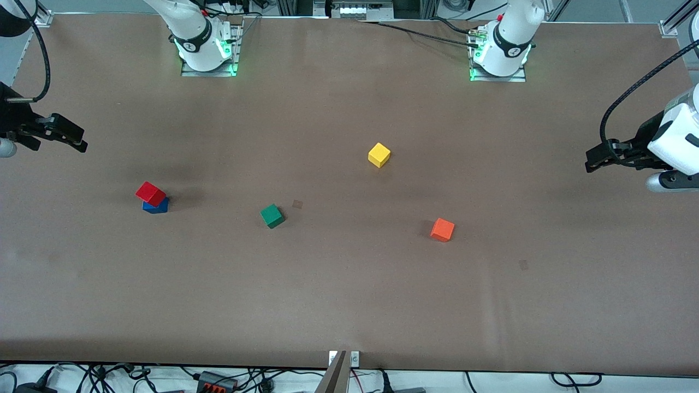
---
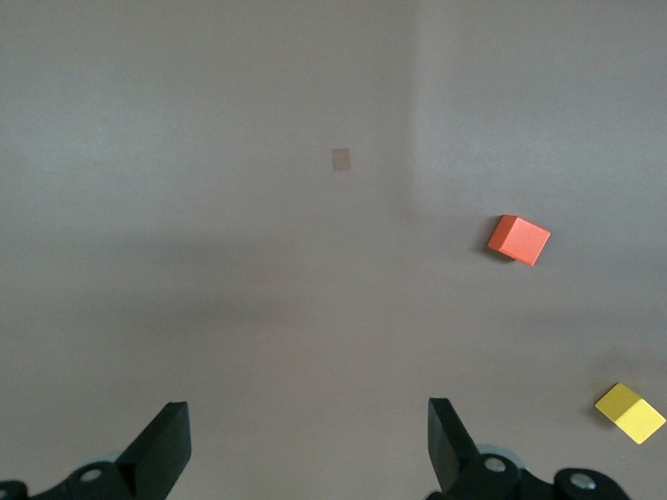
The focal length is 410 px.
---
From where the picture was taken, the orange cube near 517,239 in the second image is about 51.3 centimeters away.
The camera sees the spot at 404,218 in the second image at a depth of 55.9 centimeters.
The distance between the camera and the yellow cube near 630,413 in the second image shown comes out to 54.2 centimeters.
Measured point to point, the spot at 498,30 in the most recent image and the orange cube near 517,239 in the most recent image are 27.1 centimeters apart.
